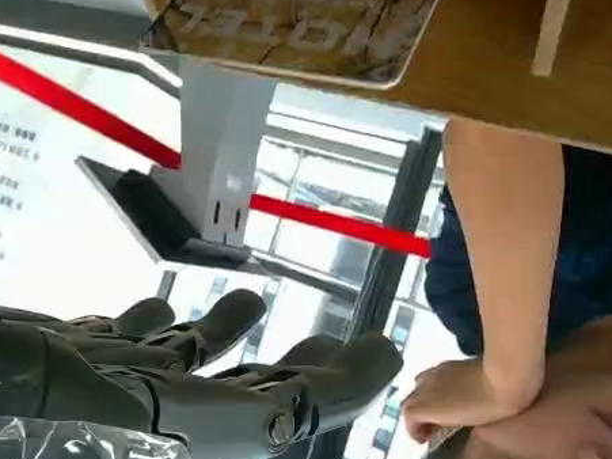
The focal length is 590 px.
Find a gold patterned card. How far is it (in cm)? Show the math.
Location: (295, 15)
Endpoints: (160, 14), (426, 23)
Span in pixels = sqrt((426 - 160)^2 + (23 - 14)^2) = 266 px
Actual span ≈ 5.4 cm
Depth = focal length * actual span / span in pixels = 590 * 5.4 / 266 = 12.0 cm
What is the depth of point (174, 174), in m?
1.259
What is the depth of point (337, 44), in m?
0.107
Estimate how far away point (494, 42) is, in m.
0.134
